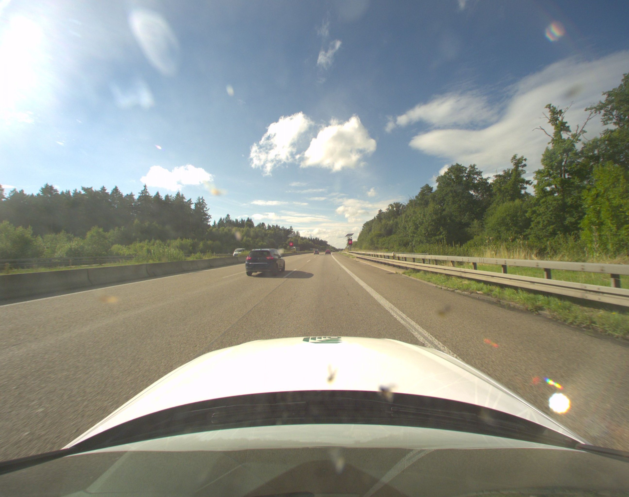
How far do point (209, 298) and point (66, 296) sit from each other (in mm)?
5487

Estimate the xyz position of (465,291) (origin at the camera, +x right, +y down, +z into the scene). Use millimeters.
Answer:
(4952, 1482, 7975)

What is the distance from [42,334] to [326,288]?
7.43 metres

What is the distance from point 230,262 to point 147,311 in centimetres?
2145

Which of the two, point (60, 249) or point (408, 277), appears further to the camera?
point (60, 249)

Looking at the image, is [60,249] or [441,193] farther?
[441,193]

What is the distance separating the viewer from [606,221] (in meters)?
11.0

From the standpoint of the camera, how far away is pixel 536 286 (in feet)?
19.2

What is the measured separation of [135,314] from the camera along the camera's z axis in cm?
584

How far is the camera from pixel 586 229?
11938 millimetres

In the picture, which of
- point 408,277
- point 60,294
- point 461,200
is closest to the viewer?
point 60,294

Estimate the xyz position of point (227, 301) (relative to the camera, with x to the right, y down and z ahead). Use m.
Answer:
(-2.82, 1.64, 7.25)

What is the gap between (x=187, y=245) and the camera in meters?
78.7

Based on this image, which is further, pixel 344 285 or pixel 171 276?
pixel 171 276

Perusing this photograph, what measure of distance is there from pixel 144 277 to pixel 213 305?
33.6 ft

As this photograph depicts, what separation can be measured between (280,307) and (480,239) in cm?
5007

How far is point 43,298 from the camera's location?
26.1ft

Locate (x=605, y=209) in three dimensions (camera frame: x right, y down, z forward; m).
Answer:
(13.55, -1.75, 11.11)

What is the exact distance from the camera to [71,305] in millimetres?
6959

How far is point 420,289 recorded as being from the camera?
28.9 ft

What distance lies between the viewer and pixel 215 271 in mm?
17848

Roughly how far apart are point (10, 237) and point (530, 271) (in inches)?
1790

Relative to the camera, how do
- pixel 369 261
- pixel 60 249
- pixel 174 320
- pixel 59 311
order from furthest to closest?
pixel 60 249 → pixel 369 261 → pixel 59 311 → pixel 174 320
